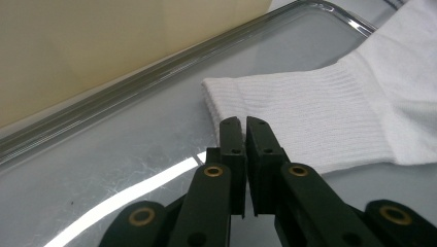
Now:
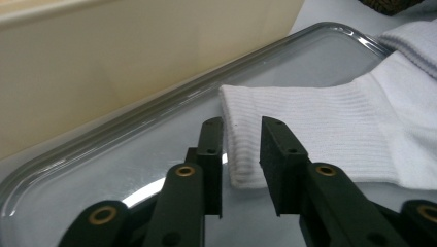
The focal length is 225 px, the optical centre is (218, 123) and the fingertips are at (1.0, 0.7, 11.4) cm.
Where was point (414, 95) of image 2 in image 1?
[403, 68]
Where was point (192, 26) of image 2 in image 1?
out of view
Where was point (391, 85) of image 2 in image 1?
[379, 60]
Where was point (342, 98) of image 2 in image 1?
[330, 79]
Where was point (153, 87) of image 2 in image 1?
[118, 68]
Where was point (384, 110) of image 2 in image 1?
[372, 88]
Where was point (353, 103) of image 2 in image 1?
[341, 83]
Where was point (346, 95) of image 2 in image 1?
[334, 75]
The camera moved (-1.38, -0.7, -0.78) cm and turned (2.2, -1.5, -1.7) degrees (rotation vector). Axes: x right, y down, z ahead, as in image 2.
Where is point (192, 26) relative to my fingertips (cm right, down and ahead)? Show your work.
In image 1: out of view, so can't triangulate
Depth by eye ≈ 12.7 cm
Right of the camera = (x - centre x) * depth / focal length = (192 - 218) * 12.7 / 225 = -1.5 cm
Down from the camera = (y - centre y) * depth / focal length = (26 - 123) * 12.7 / 225 = -5.5 cm
Offset = (right, down, depth) - fingertips = (-1.5, -5.5, 12.7) - (1.0, 0.7, 11.4) = (-2.5, -6.2, 1.3) cm
Would the fingertips close on that exact spot? no
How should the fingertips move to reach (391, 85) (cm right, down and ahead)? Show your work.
In image 1: (379, 60)
Lens distortion: small
With the camera's turn undone = (379, 60) rotated by (-2.2, 1.5, 1.7) degrees = (388, 73)
Shift in y = 73 - 85 = -12 px
Pixels from centre = 73 - 123 = -50 px
Depth = (focal length * move down - pixels from centre * move ahead) / shift = (225 * (-0.7) - (-50) * (-0.78)) / (-12) = (-157.5 - 39) / (-12) = -196.5 / (-12) = 16.4 cm
Right of the camera = (x - centre x) * depth / focal length = (391 - 218) * 16.4 / 225 = 12.6 cm
Down from the camera = (y - centre y) * depth / focal length = (85 - 123) * 16.4 / 225 = -2.8 cm
Offset = (right, down, depth) - fingertips = (12.6, -2.8, 16.4) - (1.0, 0.7, 11.4) = (11.6, -3.5, 5.0) cm
Would the fingertips close on that exact spot? no
